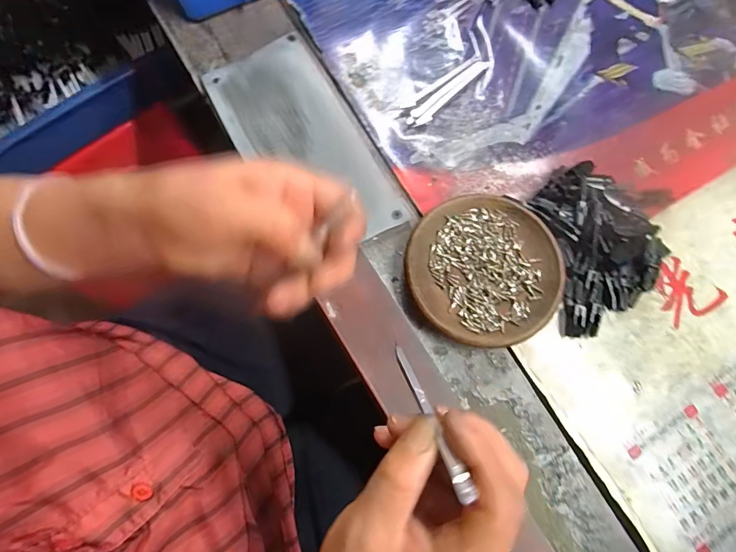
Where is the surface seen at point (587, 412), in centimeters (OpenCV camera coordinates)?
(15.6, 9.7, 29.7)

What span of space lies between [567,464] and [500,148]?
247 mm

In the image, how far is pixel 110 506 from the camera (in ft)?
0.838

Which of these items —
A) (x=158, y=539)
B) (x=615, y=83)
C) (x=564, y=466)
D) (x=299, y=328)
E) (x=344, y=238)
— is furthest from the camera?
(x=299, y=328)

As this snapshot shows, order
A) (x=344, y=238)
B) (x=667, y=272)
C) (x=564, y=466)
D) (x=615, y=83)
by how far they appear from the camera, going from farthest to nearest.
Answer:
1. (x=615, y=83)
2. (x=667, y=272)
3. (x=564, y=466)
4. (x=344, y=238)

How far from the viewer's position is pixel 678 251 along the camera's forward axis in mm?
330

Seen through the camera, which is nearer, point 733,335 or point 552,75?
point 733,335

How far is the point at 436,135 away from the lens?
355 millimetres

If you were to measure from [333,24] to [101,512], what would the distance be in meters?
0.414

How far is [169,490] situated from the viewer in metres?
0.288

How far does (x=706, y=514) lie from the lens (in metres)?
0.283

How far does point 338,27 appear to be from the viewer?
382mm

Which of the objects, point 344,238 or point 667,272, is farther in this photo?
point 667,272

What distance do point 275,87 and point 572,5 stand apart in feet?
0.935

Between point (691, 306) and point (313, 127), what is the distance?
33.0 cm

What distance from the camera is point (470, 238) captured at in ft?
1.058

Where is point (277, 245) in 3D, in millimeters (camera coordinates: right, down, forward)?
(-46, -15, 212)

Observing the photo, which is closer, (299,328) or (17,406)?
(17,406)

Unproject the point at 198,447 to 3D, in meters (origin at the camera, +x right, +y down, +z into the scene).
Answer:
(-0.126, 0.128, 0.312)

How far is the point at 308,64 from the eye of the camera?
0.366 metres

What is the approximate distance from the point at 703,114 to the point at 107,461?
0.527 meters

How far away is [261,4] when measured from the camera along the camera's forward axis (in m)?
0.386

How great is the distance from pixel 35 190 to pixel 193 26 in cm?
21.6
